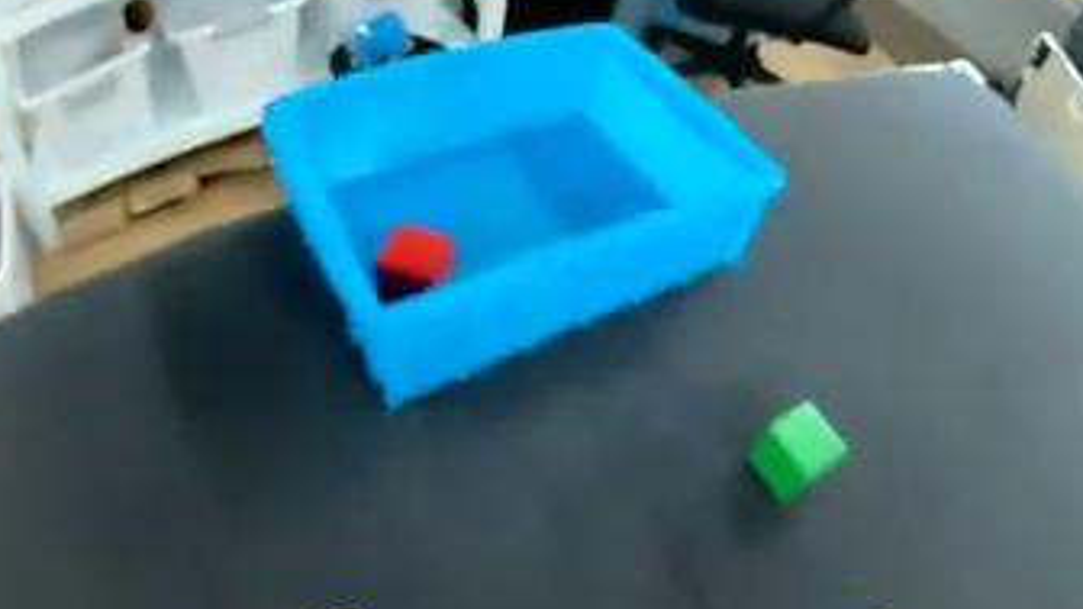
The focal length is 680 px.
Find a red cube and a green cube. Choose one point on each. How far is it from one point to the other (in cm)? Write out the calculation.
Red cube: pixel (414, 259), depth ≈ 31.2 cm
Green cube: pixel (794, 452), depth ≈ 30.0 cm
Difference in the image plane ≈ 19.9 cm
Depth difference = 31.2 - 30.0 = 1.2 cm
Distance = sqrt(difference in the image plane^2 + depth difference^2) = sqrt(19.9^2 + 1.2^2) = 19.9 cm
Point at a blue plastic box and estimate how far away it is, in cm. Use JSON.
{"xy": [588, 185], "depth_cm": 40.9}
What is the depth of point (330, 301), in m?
0.327
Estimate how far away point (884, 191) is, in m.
0.485
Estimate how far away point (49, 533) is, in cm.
22.6
